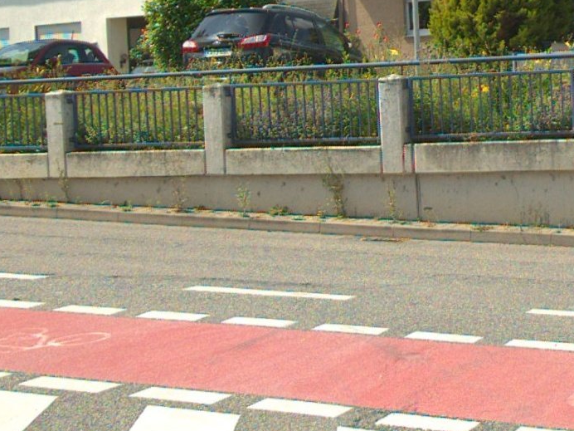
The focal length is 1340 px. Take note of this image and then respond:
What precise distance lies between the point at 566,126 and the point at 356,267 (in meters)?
4.37

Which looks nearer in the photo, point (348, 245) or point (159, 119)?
point (348, 245)

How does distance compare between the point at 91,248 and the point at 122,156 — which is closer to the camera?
the point at 91,248

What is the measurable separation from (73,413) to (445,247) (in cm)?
853

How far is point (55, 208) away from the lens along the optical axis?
18870mm

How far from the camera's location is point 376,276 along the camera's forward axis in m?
12.2

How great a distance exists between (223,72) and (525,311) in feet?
31.4

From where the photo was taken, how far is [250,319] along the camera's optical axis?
32.1 ft

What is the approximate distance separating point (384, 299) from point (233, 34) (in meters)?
11.2

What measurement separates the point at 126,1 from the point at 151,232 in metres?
30.6

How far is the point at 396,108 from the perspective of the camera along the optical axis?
16.8 m

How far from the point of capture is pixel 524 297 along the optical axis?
11.0 metres

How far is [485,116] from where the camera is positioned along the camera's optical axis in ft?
54.7

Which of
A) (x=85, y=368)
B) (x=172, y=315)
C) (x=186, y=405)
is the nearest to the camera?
(x=186, y=405)

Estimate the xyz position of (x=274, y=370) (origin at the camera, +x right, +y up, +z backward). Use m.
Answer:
(-0.07, -0.85, -7.86)

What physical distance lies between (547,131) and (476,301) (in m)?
5.97

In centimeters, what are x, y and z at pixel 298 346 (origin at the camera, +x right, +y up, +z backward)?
(8, -78, -859)

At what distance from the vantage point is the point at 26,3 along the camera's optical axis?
48759mm

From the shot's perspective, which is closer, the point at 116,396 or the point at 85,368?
the point at 116,396

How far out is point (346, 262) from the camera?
43.6ft

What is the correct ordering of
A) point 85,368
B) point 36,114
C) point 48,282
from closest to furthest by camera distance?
point 85,368
point 48,282
point 36,114

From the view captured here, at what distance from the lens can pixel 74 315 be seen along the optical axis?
32.7ft

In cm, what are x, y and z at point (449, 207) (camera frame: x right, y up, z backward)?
(203, 9, -1670)
